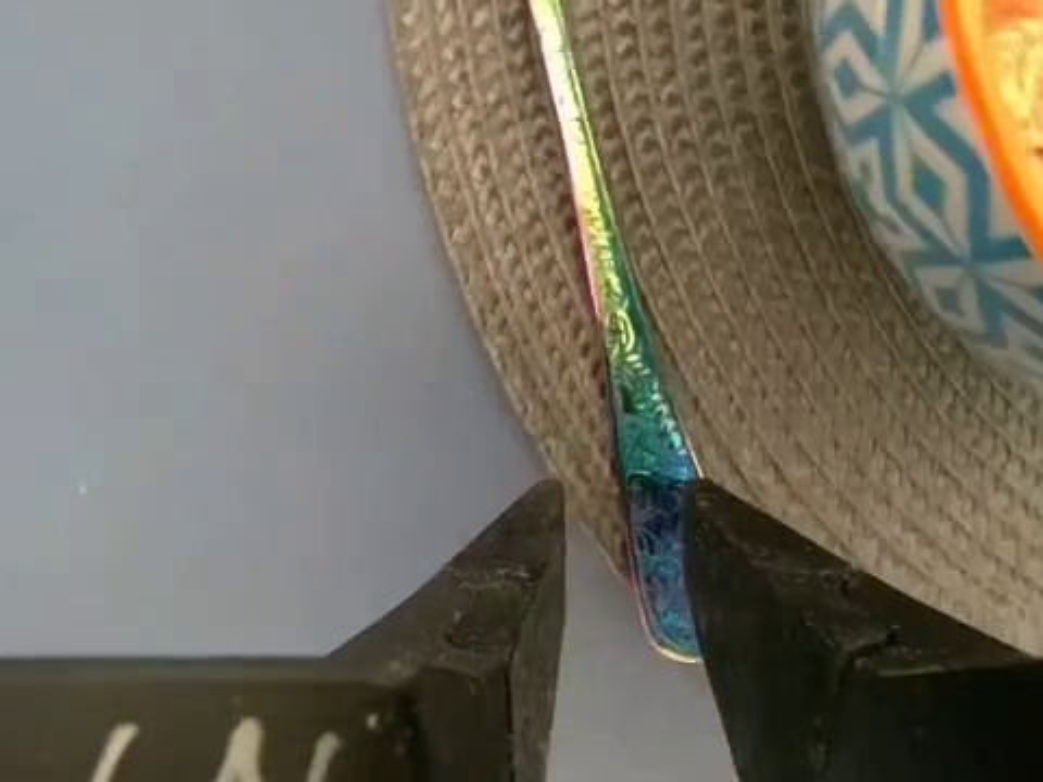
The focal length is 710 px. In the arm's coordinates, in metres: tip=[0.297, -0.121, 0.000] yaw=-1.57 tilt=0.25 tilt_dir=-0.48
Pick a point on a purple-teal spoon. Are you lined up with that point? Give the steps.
Purple-teal spoon: at (609, 326)
Going straight down, the gripper lands at: (624, 516)
Gap right in the picture ≈ -0.003 m
Gap up in the picture ≈ 0.030 m
Picture right, in the arm's axes = (cos(yaw), sin(yaw)) = (cos(-1.57), sin(-1.57)) = (0.001, -1.000)
Picture up, in the arm's axes = (-sin(yaw), cos(yaw)) = (1.000, 0.001)
Move = gap right · picture right + gap up · picture up = -0.003 · (0.001, -1.000) + 0.030 · (1.000, 0.001) = (0.030, 0.003) m
New position = tip + move = (0.297, -0.121) + (0.030, 0.003) = (0.327, -0.118) m
Length of the move = √(0.030² + 0.003²) = 0.030 m
Lined up (within 0.02 m)? 0.030 ≥ 0.02, so no
